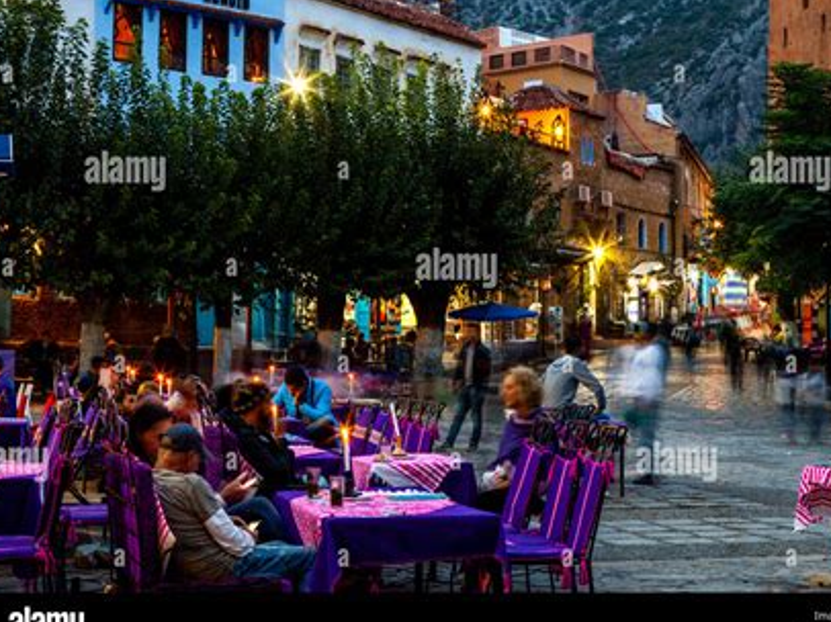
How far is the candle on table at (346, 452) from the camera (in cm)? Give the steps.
Endpoints: (345, 422), (347, 474)
Actual size ~ 31.5 cm
Size in pixels = sqrt((347 - 345)**2 + (474 - 422)**2) = 52 px
Focal length ~ 1350 px
Distance = focal length * actual size / size in pixels = 1350 * 31.5 / 52 = 817.8 cm
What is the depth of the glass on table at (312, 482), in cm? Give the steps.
Endpoints: (313, 467), (312, 498)
Actual size ~ 19.1 cm
Size in pixels = sqrt((313 - 312)**2 + (498 - 467)**2) = 31 px
Distance = focal length * actual size / size in pixels = 1350 * 19.1 / 31 = 831.8 cm
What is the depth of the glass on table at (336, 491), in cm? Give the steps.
Endpoints: (337, 475), (336, 507)
Actual size ~ 18.5 cm
Size in pixels = sqrt((337 - 336)**2 + (507 - 475)**2) = 32 px
Distance = focal length * actual size / size in pixels = 1350 * 18.5 / 32 = 780.5 cm
